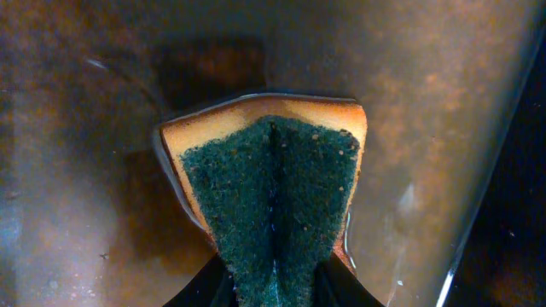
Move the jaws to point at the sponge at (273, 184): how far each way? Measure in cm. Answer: Right: 0.0 cm, then up: 3.1 cm
